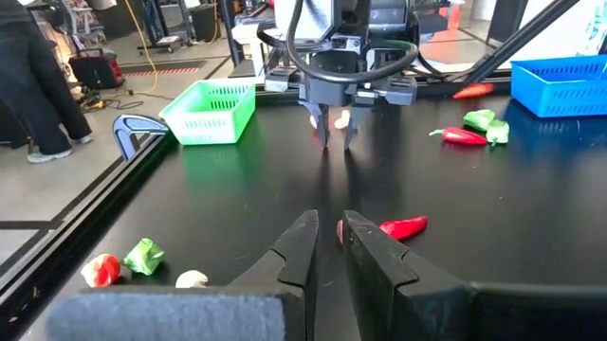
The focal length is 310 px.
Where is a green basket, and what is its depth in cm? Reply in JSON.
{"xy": [207, 115], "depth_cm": 43.1}
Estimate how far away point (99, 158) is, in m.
2.352
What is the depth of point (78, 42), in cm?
374.8
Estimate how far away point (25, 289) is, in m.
0.253
